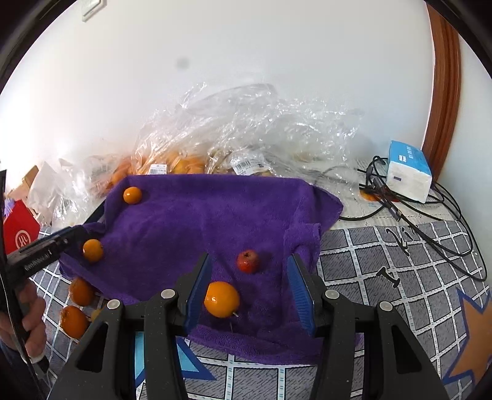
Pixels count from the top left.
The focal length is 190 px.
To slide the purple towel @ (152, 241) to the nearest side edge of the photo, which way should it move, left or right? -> left
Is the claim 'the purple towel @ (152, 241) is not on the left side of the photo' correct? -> no
